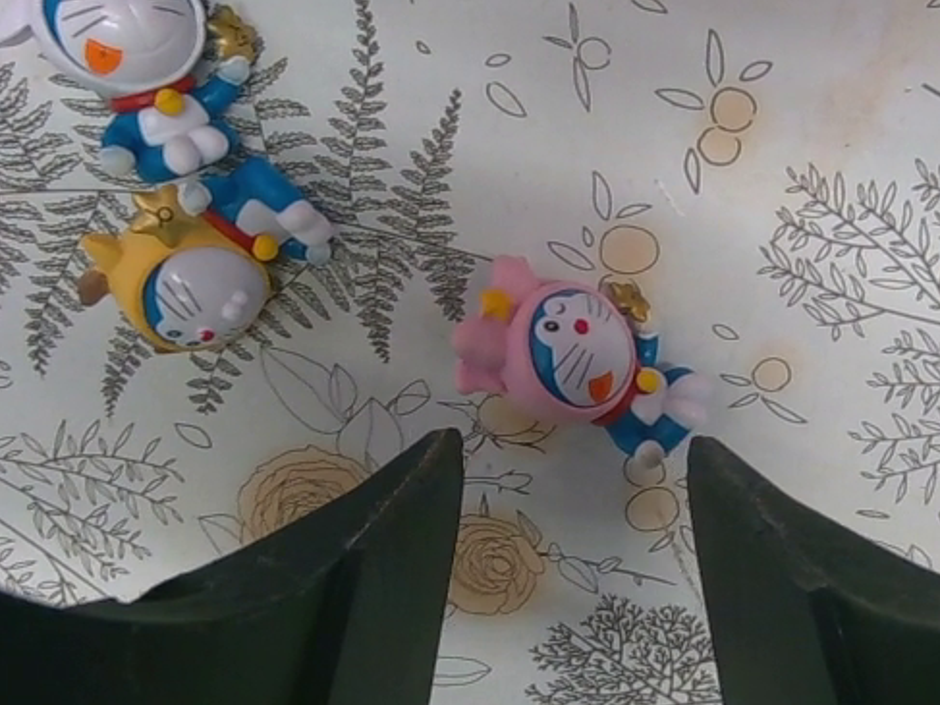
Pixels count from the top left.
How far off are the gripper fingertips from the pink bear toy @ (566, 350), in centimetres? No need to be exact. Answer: around 2 cm
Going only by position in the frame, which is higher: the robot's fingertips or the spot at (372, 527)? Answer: the robot's fingertips
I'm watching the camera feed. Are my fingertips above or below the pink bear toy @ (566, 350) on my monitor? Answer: below
